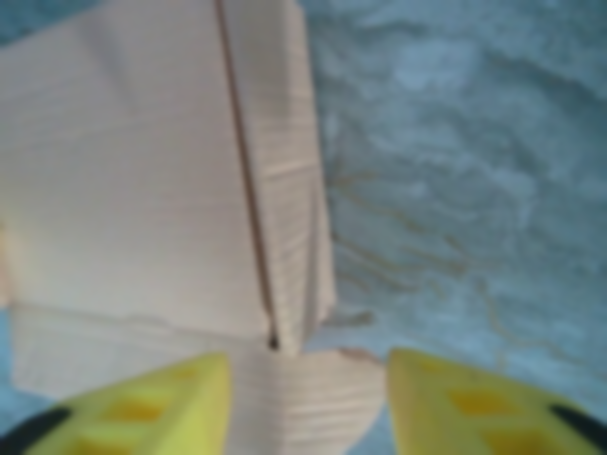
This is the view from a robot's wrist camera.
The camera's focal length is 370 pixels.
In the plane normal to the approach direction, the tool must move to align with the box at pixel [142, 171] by 2 in left and 2 in up.
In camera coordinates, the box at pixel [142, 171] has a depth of 4 in.
